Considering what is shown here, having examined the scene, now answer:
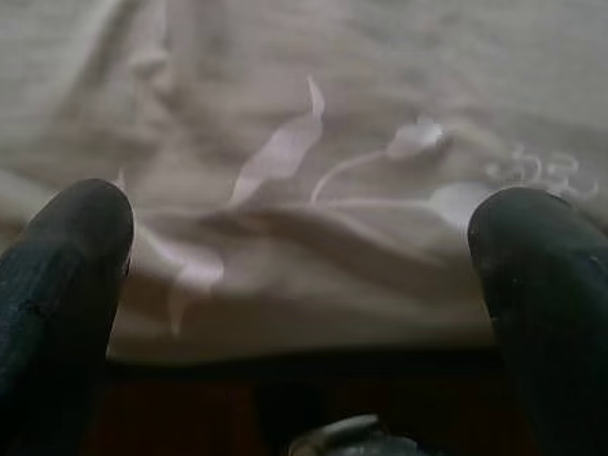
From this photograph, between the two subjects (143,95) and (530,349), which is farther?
(143,95)

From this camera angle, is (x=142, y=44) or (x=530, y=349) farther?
(x=142, y=44)

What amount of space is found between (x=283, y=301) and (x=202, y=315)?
3.8 centimetres

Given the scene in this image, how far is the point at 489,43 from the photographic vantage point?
252mm

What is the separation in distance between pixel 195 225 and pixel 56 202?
15.3 centimetres

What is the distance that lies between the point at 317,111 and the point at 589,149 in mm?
120

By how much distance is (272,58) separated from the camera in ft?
0.810

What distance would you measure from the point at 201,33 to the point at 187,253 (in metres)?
0.102

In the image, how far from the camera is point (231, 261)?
24.4 cm

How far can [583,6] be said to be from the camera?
25.7cm

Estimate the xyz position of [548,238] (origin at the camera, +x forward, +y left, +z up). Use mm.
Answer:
(84, -36, -1)

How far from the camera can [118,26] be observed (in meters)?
0.246

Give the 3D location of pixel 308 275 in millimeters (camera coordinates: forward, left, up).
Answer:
(248, -1, -21)

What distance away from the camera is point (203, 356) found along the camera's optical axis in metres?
0.272

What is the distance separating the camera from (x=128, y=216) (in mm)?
97

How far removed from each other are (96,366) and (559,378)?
66 mm

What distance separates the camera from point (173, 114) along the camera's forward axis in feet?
0.796

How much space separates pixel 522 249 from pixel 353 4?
19.7 cm

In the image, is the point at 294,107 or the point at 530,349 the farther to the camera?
the point at 294,107

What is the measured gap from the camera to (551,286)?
79 mm

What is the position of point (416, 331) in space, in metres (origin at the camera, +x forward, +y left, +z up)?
(0.266, -0.052, -0.048)
